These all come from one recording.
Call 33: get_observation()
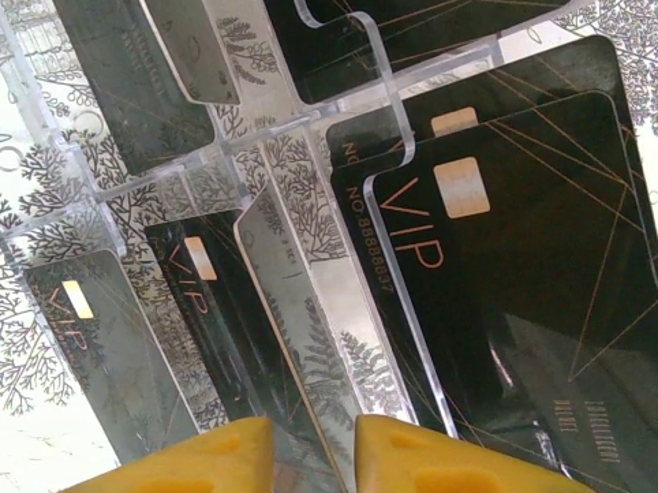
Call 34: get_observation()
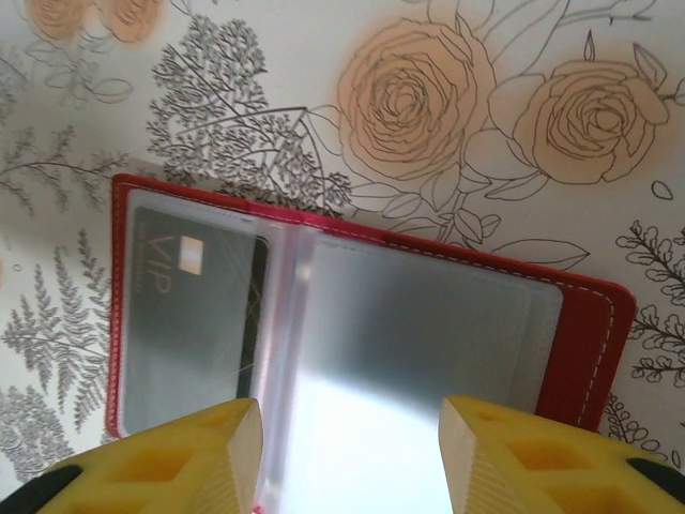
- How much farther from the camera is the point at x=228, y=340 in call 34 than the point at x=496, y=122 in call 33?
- 36 mm
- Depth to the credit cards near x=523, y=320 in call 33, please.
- About 104 mm
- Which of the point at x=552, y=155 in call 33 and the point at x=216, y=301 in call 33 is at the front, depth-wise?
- The point at x=552, y=155 in call 33
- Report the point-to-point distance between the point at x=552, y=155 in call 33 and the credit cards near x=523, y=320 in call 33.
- About 32 mm
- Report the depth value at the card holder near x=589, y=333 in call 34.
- About 93 mm
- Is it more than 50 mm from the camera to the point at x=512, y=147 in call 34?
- Yep
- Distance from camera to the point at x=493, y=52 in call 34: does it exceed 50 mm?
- Yep
